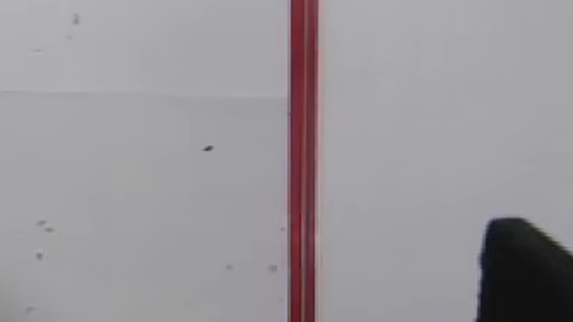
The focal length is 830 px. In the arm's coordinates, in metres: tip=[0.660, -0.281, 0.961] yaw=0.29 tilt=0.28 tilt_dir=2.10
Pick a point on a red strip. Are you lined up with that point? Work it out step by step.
Red strip: pixel (307, 96)
Where the gripper would land: (257, 88)
Error right in the image ≈ 0.018 m
Error up in the image ≈ -0.003 m
Image right, in the arm's axes = (cos(yaw), sin(yaw)) = (cos(0.29), sin(0.29)) = (0.958, 0.286)
Image up, in the arm's axes = (-sin(yaw), cos(yaw)) = (-0.286, 0.958)
Move = error right × image right + error up × image up = 0.018 × (0.958, 0.286) + (-0.003) × (-0.286, 0.958) = (0.018, 0.002) m
New position = tip + move = (0.660, -0.281) + (0.018, 0.002) = (0.678, -0.279) m
Length of the move = √(0.018² + 0.002²) = 0.018 m
Lined up (within 0.02 m)? 0.018 < 0.02, so yes
